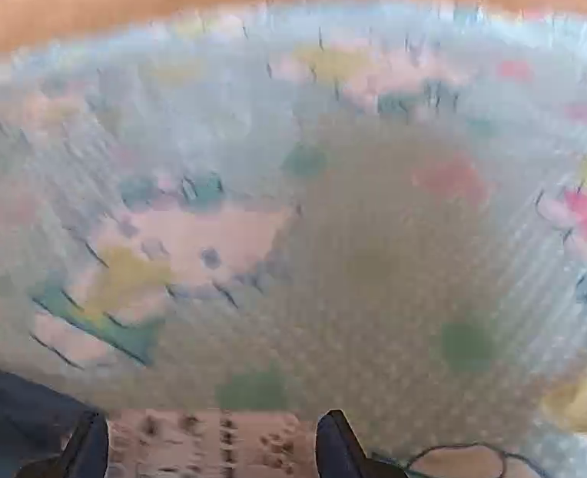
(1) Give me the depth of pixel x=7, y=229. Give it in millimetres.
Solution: 218 mm
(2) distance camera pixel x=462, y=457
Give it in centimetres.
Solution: 12.8 cm
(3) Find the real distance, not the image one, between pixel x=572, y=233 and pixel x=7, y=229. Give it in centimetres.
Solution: 27.5 cm
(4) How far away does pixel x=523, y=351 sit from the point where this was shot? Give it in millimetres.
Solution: 150 mm
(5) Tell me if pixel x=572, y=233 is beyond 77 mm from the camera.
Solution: yes
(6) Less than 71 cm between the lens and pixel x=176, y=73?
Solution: yes
